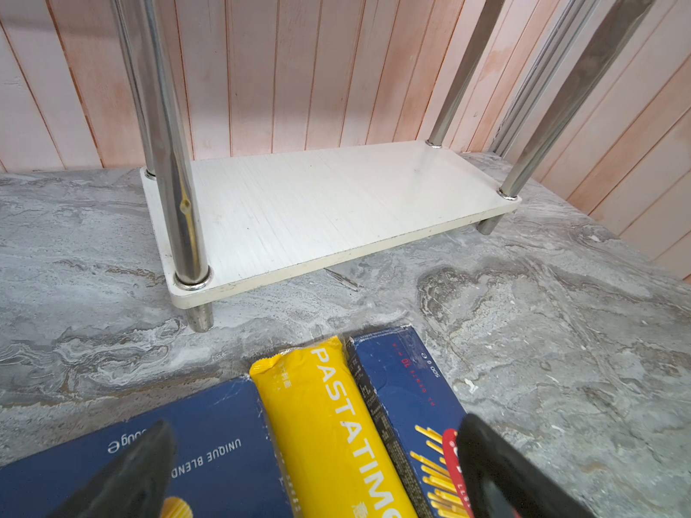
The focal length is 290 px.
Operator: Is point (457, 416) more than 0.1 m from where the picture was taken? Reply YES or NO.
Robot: YES
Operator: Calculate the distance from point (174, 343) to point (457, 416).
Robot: About 0.251 m, straight-line.
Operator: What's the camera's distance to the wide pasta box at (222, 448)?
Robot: Close to 0.150 m.
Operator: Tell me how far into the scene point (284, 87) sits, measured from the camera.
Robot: That's 0.495 m.
